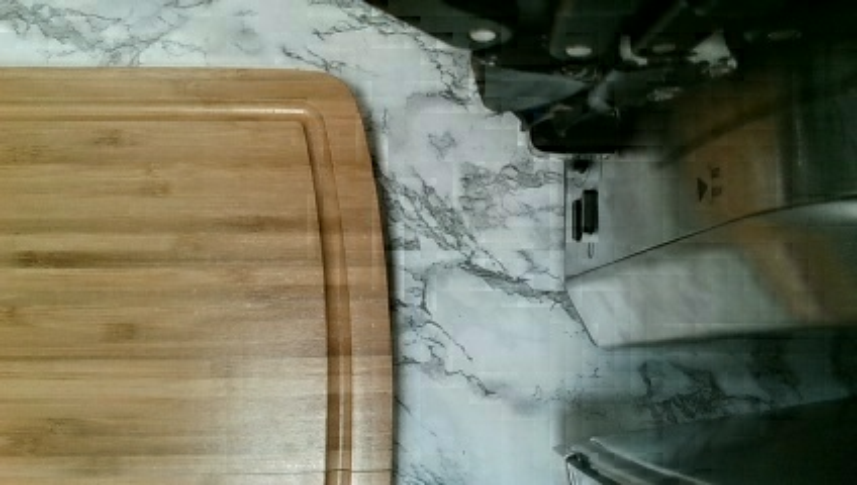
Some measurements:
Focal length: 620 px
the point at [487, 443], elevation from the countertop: 0.0 cm
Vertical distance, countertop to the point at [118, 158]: 1.9 cm
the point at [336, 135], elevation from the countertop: 1.8 cm
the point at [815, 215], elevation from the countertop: 16.3 cm
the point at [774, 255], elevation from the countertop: 15.2 cm
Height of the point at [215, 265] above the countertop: 1.9 cm
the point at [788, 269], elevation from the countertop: 15.2 cm
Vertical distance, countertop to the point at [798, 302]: 15.0 cm
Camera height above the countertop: 27.6 cm
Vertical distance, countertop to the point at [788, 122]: 16.0 cm
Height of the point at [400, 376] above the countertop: 0.0 cm
